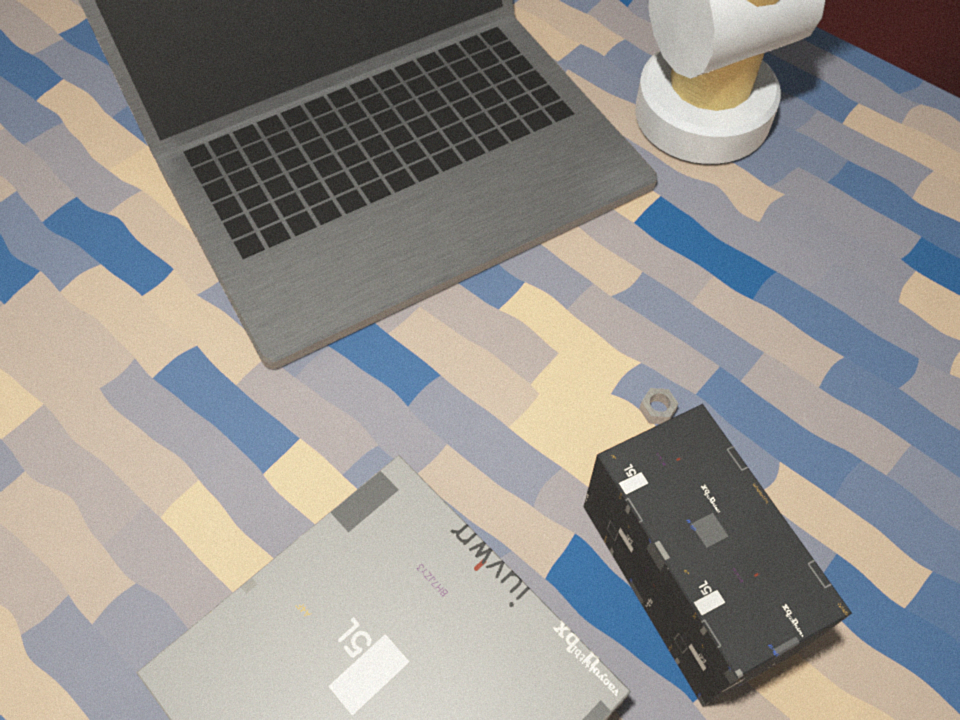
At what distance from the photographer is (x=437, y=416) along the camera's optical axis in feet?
1.785

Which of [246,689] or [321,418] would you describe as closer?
[246,689]

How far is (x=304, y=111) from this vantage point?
65.8cm

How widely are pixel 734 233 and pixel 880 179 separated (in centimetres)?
12.2

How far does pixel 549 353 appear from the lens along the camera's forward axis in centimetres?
56.6

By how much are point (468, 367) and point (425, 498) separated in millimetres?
112

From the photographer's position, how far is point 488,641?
0.438m

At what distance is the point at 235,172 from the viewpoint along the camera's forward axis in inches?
24.79

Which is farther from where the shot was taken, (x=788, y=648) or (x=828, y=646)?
(x=828, y=646)

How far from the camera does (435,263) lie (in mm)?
588

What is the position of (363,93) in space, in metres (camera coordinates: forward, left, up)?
(0.667, 0.087, 0.200)

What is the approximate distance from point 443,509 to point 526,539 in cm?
6.0

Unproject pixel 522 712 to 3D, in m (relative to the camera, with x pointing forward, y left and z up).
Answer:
(0.421, -0.020, -0.167)

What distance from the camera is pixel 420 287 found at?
1.897ft

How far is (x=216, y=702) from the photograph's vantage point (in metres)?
0.424

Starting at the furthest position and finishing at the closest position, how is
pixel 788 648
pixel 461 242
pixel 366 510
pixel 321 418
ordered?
pixel 461 242
pixel 321 418
pixel 366 510
pixel 788 648

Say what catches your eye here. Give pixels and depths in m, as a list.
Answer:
- laptop (358, 148): 0.639 m

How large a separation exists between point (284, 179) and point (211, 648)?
328 mm
